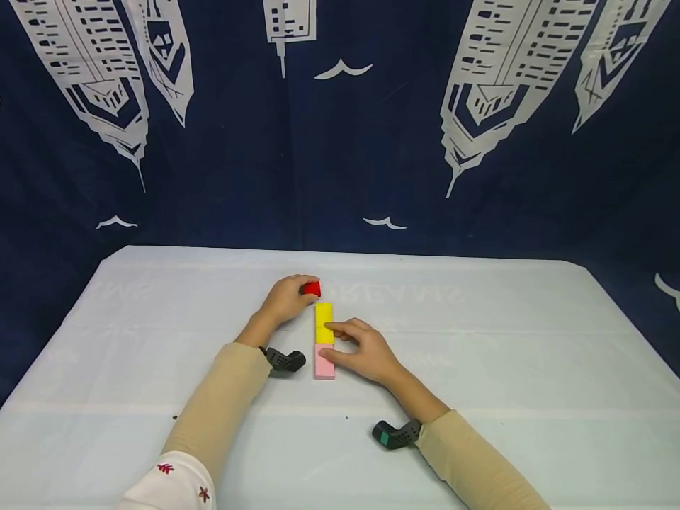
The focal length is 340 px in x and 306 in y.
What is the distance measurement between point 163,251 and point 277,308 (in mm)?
350

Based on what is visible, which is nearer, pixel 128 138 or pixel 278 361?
pixel 278 361

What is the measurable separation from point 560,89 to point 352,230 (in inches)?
15.00

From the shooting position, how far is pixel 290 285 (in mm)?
563

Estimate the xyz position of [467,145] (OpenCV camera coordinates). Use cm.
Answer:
(19.4, -18.7, 55.4)

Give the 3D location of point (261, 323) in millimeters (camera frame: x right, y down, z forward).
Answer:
(-119, 115, 501)

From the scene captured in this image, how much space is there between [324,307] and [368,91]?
15.28 inches

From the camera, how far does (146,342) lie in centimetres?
52.6

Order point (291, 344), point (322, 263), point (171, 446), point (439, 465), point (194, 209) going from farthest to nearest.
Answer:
point (322, 263)
point (194, 209)
point (291, 344)
point (439, 465)
point (171, 446)

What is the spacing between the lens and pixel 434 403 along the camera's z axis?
1.520 ft

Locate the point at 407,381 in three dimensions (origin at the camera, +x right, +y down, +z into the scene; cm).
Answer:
(9.1, 19.4, 48.5)

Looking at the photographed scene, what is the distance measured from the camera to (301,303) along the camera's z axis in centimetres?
57.3

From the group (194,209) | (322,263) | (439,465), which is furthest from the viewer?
(322,263)

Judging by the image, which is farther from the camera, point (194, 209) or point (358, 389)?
point (194, 209)

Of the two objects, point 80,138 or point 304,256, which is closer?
point 80,138

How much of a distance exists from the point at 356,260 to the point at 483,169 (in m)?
0.289

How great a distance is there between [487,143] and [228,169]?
417mm

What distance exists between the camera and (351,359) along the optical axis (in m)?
0.502

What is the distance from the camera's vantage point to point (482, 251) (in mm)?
767

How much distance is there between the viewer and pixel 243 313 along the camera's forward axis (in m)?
0.587

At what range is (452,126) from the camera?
21.16 inches

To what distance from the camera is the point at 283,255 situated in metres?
0.709

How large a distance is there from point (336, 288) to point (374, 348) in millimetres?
187
